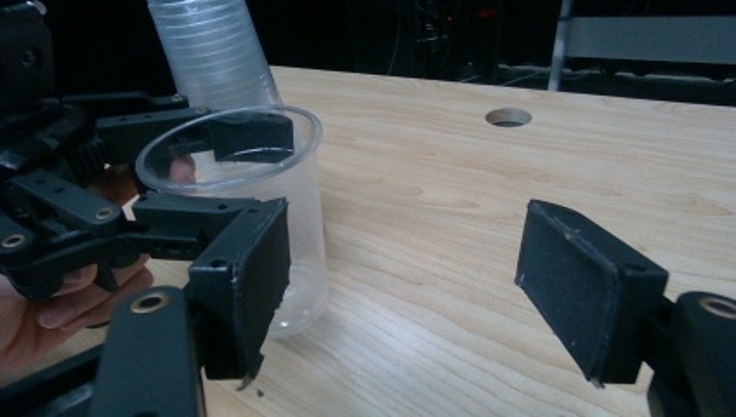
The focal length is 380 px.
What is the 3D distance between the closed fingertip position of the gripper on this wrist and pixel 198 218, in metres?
0.064

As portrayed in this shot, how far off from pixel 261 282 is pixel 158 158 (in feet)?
0.347

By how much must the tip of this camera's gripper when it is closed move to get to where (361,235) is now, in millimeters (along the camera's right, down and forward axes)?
(-13, 15, 190)

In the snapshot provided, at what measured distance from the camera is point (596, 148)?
355 mm

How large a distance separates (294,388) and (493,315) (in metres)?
0.124

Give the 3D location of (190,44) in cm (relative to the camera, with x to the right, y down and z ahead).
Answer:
(-9.4, -8.7, 20.0)

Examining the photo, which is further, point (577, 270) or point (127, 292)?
point (127, 292)

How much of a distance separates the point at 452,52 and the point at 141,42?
144.9 centimetres

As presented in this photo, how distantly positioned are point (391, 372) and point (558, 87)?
173.3 cm

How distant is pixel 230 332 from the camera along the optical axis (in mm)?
71

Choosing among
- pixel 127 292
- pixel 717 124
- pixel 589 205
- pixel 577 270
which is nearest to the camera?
pixel 577 270

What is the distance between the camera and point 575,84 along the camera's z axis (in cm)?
184.1

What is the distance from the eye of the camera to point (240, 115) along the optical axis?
0.176 m

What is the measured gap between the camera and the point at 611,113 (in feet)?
1.317

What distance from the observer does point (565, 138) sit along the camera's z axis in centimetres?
37.7

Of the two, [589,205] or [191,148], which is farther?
[589,205]

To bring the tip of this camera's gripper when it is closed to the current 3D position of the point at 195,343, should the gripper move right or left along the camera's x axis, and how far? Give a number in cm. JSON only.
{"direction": "left", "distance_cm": 3.9}

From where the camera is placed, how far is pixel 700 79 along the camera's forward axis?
1699 millimetres

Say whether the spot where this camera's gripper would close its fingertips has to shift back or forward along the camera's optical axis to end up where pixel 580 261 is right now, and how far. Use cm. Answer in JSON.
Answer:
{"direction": "back", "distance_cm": 4.6}

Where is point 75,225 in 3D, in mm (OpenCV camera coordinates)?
(-95, 6, 122)

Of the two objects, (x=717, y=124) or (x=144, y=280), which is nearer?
(x=144, y=280)

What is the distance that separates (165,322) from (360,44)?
5.562 feet

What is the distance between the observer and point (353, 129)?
0.456m

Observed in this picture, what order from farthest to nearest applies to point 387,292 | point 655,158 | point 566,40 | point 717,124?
point 566,40 > point 717,124 > point 655,158 > point 387,292

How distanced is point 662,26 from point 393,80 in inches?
52.40

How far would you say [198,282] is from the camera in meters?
0.070

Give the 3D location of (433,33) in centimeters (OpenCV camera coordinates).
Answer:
(31.8, -84.3, 182.2)
